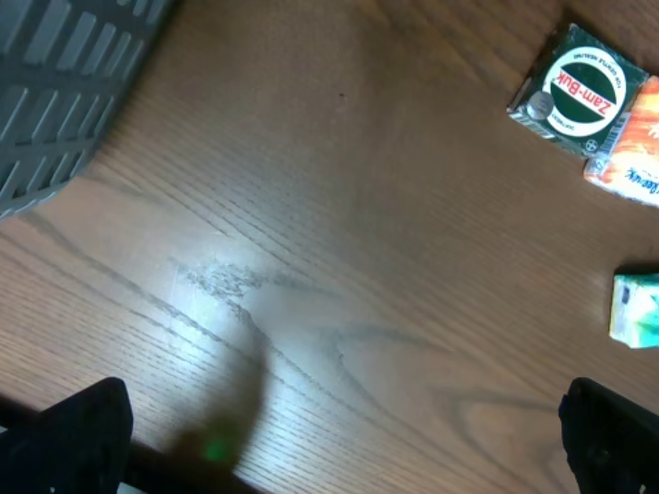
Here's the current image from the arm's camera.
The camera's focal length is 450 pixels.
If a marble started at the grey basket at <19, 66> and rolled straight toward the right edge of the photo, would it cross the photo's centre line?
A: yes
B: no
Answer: A
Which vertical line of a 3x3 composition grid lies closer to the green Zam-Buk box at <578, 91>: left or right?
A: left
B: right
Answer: B
